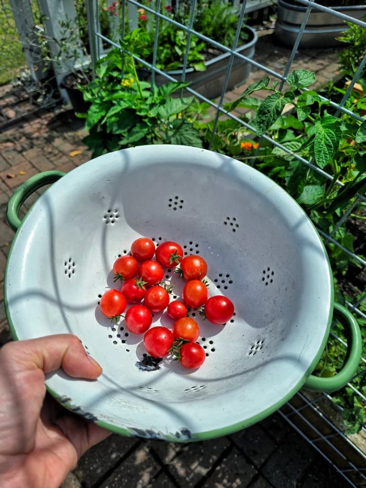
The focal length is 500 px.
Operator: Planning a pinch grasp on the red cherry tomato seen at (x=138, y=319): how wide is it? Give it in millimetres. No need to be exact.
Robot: roughly 25 millimetres
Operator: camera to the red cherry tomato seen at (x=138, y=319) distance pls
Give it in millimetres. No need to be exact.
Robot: Depth: 433 millimetres.
